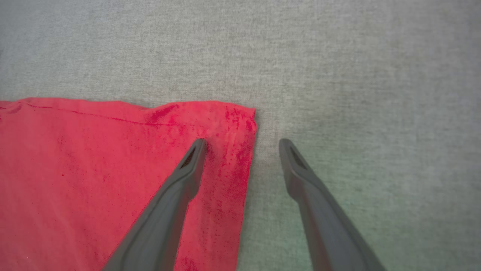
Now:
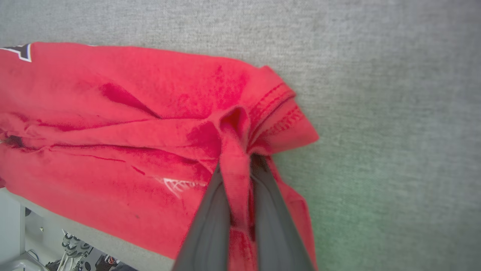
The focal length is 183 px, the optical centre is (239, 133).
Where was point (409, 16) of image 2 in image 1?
[284, 230]
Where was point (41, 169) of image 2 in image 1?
out of view
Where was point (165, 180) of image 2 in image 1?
out of view
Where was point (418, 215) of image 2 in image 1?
out of view
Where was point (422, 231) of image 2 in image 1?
out of view
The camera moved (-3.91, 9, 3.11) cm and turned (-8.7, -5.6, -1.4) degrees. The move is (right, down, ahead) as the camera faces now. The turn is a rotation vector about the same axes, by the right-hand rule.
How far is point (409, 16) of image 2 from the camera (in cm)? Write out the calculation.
In image 1: (284, 230)
Lens distortion: too large to triangulate
Estimated depth ≈ 7.4 cm
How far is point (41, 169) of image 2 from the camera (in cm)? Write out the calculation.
In image 1: out of view, so can't triangulate
Estimated depth ≈ 15.0 cm
